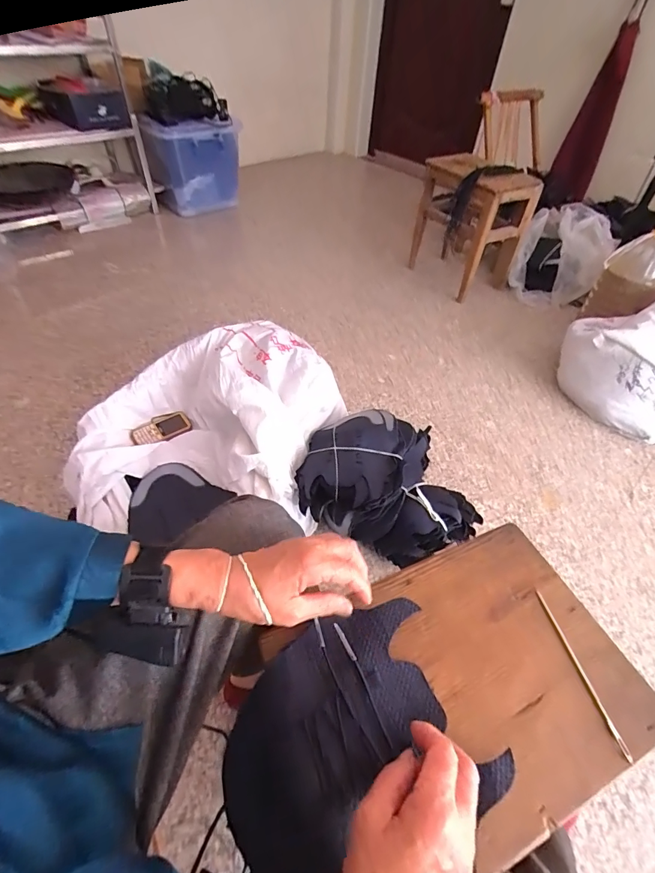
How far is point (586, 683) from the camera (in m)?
0.395
